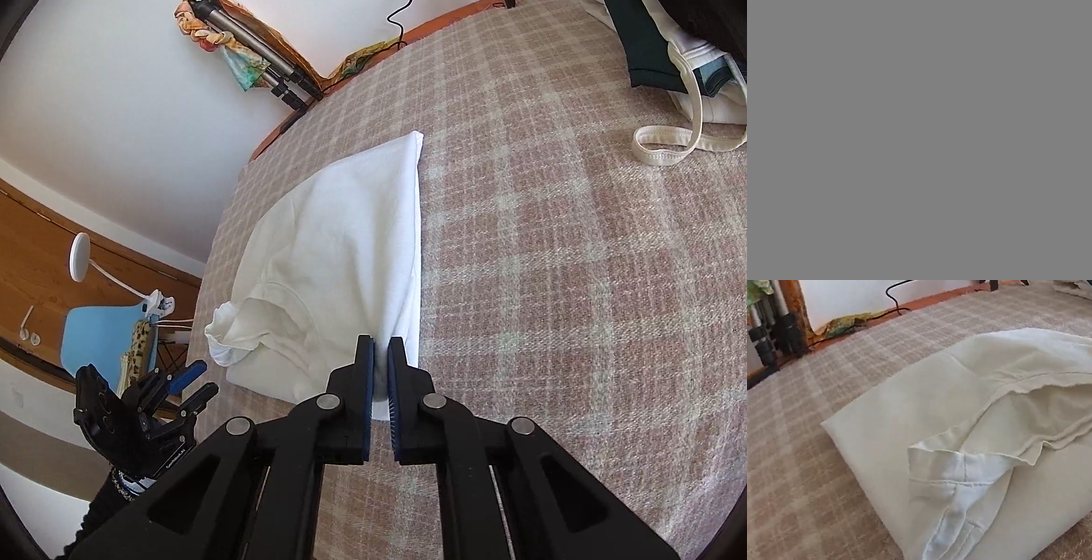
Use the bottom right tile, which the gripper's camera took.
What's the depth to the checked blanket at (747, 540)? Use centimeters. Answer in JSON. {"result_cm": 20.6}
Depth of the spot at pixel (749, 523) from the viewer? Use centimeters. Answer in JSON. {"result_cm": 21.8}
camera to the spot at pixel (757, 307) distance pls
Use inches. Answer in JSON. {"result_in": 17.0}
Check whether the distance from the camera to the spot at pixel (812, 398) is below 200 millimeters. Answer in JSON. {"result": false}
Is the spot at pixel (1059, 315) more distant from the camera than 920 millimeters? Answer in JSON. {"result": false}
